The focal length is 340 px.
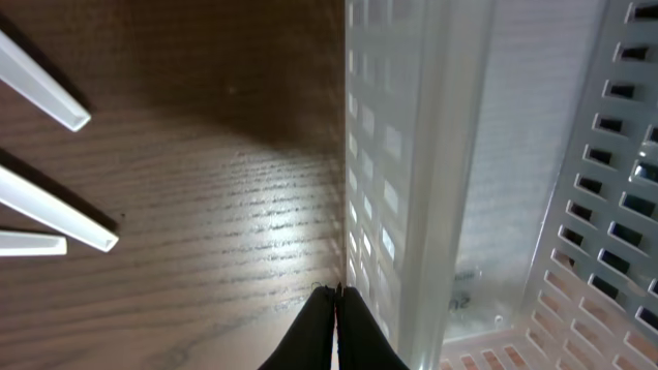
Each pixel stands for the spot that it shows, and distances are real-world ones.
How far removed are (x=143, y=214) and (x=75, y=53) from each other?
58 mm

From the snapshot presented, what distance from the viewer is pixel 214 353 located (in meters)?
0.17

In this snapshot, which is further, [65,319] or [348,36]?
[65,319]

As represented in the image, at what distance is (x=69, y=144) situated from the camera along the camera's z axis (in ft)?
0.37

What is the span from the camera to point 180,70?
4.42 inches

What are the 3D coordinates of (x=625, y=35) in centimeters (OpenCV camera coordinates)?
(12.5, -6.3, 13.9)

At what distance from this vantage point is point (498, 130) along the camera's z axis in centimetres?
15.0

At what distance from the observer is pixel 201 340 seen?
0.16 metres

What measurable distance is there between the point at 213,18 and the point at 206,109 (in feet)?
0.10

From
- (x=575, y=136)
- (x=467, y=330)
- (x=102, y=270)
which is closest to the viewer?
(x=102, y=270)

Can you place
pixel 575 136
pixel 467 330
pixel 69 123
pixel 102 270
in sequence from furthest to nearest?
pixel 467 330 → pixel 575 136 → pixel 102 270 → pixel 69 123

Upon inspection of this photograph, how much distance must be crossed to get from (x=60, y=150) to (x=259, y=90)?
7.0 centimetres

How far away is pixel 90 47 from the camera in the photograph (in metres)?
0.10

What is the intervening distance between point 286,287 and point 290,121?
0.258 feet

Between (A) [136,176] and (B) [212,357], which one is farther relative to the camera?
(B) [212,357]

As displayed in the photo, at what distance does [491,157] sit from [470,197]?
0.84 inches

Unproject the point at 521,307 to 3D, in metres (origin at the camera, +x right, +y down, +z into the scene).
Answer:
(0.117, 0.074, 0.200)

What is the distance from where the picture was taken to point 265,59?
0.12 m

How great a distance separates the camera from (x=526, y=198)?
0.545 ft

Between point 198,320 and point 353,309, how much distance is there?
0.11 meters

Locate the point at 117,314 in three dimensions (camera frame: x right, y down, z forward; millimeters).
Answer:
(-91, 56, 144)

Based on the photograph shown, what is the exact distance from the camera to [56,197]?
0.12 metres

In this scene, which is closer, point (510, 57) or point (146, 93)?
point (146, 93)
